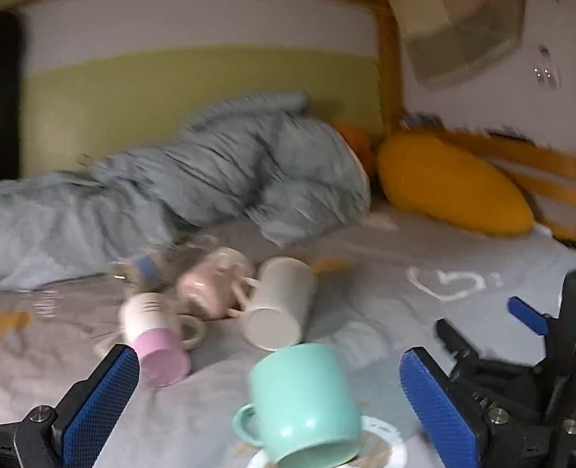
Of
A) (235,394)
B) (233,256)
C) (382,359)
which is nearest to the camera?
(235,394)

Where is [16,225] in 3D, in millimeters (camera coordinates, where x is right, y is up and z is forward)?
(-542, 30, 450)

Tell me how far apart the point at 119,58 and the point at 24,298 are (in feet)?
2.60

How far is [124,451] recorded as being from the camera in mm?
209

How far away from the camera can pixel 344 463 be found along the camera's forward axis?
0.21 metres

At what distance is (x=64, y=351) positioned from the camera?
0.33 m

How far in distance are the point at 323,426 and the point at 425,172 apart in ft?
2.57

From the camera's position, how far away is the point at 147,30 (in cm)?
80.6

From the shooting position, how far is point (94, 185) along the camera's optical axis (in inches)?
24.73

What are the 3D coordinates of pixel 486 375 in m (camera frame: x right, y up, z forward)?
(0.144, -0.096, 0.173)

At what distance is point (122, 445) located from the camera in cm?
21.5

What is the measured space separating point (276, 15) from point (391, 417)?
125.7 centimetres

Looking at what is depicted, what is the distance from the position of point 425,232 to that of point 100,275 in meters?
0.75

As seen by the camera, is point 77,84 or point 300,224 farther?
point 77,84

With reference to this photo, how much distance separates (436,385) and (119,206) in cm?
68.3

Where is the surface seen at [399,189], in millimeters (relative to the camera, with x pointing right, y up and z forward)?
(334, 136, 888)

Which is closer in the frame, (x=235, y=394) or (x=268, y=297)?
(x=235, y=394)

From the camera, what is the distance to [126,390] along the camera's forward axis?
88 mm

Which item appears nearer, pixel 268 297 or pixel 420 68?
pixel 268 297

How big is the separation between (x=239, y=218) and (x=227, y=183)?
0.354 feet

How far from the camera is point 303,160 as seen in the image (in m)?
0.90

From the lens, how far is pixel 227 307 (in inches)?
16.25

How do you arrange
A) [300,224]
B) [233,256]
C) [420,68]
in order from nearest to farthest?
[233,256]
[300,224]
[420,68]
